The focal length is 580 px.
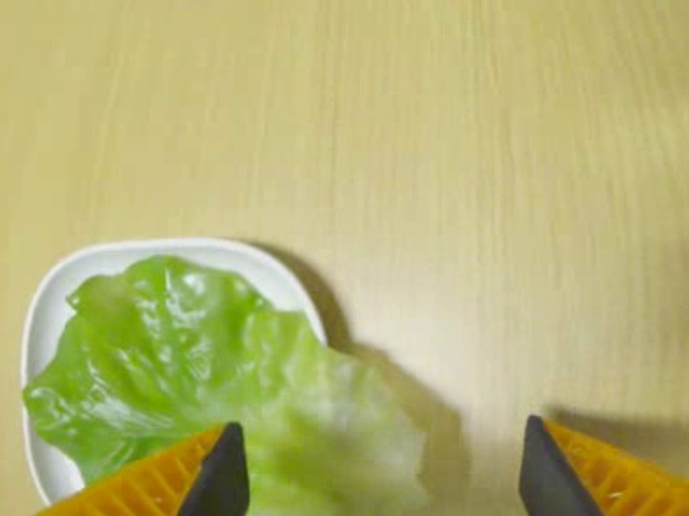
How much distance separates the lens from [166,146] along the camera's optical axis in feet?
0.745

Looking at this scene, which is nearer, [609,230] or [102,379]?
[609,230]

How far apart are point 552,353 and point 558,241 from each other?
0.128 ft

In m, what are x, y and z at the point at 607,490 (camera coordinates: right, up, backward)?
(0.054, -0.058, -0.104)

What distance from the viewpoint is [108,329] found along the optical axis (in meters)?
0.190

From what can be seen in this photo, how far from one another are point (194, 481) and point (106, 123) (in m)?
0.196

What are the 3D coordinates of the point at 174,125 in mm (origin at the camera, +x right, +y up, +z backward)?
(-72, 62, -228)

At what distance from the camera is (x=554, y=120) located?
17.3cm

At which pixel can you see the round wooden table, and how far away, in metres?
(586, 123), 0.169 metres

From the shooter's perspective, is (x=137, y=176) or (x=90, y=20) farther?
(x=90, y=20)

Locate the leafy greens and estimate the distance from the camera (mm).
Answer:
(234, 387), 181 mm

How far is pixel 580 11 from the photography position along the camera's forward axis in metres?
0.177

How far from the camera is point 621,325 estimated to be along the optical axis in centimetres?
15.4

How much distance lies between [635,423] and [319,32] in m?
0.197

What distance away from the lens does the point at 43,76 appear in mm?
274

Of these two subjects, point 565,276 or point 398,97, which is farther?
point 398,97

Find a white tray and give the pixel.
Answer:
[62,309]

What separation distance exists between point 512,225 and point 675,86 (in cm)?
7.9

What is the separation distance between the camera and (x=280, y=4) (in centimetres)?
22.4

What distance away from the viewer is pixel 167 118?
9.07 inches
